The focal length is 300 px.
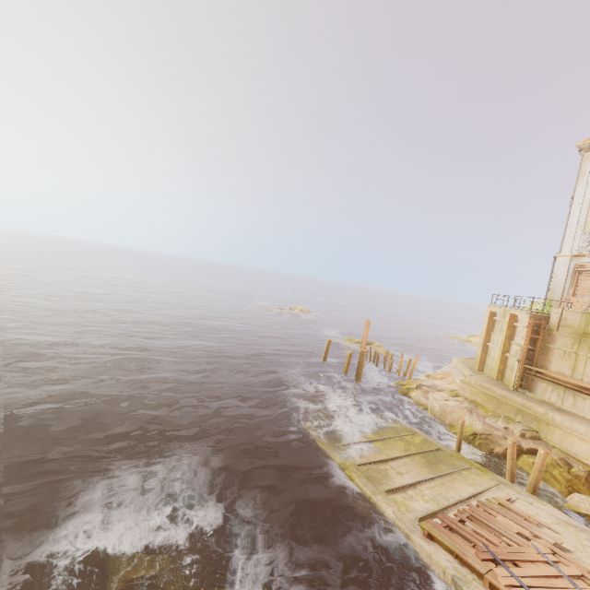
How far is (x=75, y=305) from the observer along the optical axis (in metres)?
39.1

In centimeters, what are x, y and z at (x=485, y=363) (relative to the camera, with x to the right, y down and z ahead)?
(1575, 568, 2441)

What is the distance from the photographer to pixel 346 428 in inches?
662

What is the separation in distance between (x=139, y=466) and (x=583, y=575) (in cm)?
1520

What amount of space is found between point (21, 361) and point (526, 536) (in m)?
28.7

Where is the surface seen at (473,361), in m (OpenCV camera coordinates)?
(16.99, 6.36, 28.09)

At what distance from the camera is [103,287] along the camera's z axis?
58531 millimetres

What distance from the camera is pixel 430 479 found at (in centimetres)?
1294

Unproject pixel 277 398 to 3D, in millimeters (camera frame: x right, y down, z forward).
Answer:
(-1212, 7372, 20969)

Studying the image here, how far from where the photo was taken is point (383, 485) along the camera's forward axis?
12.2 m

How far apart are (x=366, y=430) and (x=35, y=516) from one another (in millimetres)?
14464

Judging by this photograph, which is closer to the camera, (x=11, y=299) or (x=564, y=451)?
(x=564, y=451)

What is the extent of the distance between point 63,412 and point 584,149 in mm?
38481

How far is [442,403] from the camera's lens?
19984 mm

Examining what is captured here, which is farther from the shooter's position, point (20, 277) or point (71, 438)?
point (20, 277)

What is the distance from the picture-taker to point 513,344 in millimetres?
20172

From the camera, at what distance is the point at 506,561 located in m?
8.68

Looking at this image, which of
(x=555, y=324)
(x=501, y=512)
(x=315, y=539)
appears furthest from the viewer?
(x=555, y=324)

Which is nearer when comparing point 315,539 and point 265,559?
point 265,559

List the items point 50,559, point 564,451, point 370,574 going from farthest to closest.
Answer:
point 564,451
point 370,574
point 50,559

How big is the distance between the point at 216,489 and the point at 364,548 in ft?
19.1

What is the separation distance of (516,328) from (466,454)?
929 centimetres

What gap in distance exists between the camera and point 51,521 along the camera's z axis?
941cm
